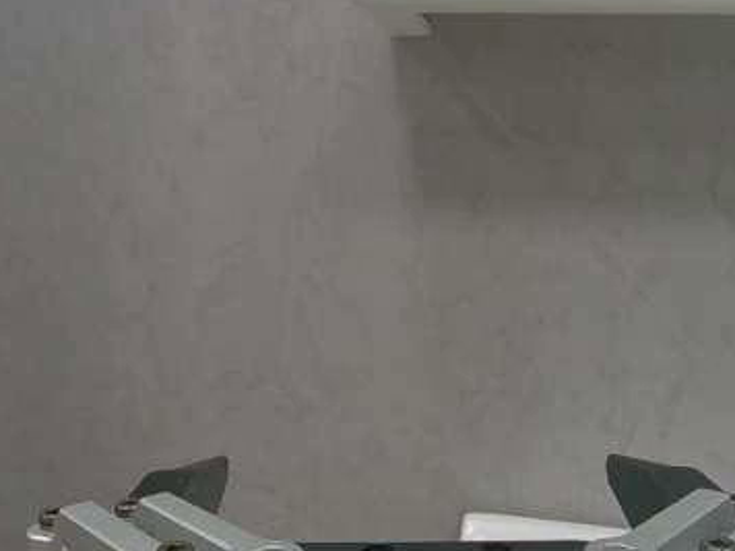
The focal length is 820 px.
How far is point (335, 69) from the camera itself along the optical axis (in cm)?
61.2

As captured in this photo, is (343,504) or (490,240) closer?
(490,240)

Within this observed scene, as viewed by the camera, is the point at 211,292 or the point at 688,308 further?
the point at 211,292

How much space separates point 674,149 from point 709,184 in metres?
0.035

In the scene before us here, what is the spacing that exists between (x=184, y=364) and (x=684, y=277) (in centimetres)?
39.7

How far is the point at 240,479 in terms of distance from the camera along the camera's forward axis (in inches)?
26.67

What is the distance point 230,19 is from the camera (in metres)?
0.626

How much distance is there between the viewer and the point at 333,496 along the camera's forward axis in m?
0.657

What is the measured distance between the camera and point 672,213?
57.3 centimetres

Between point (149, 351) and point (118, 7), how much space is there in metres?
0.279

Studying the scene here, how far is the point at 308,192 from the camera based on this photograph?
24.78 inches

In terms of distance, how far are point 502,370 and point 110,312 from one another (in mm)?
327

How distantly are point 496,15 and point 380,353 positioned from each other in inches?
10.51

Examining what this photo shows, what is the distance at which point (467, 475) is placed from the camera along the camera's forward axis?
631 millimetres

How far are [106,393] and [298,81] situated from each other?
0.309m

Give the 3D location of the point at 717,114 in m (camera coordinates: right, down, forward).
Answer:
(0.244, -0.112, 0.559)

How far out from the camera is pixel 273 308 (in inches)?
25.48

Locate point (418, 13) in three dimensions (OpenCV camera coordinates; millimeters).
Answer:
(34, -174, 538)

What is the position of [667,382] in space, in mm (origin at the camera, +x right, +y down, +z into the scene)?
(221, 79, 589)

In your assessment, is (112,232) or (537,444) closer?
(537,444)

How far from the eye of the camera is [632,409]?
59.7 cm
